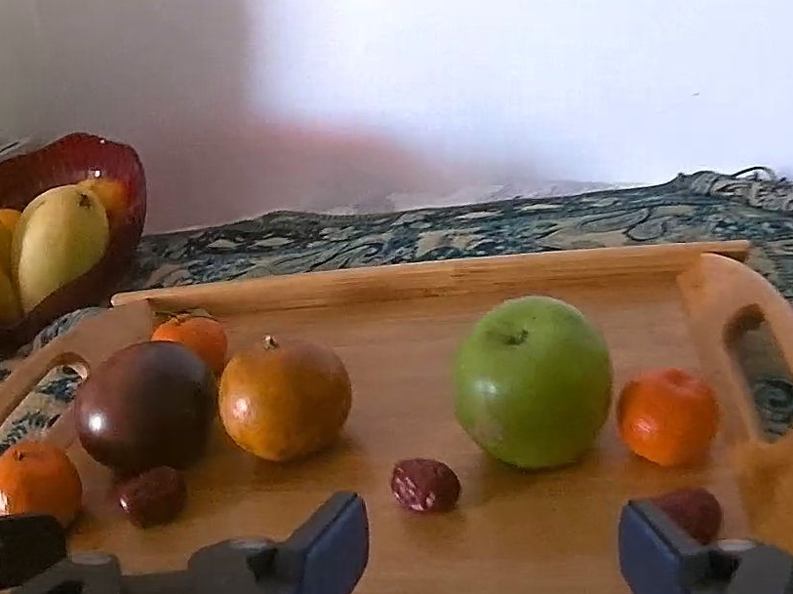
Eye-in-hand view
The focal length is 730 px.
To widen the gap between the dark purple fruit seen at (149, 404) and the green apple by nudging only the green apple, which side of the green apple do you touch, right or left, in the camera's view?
left

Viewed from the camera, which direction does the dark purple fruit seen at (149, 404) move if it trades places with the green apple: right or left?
right

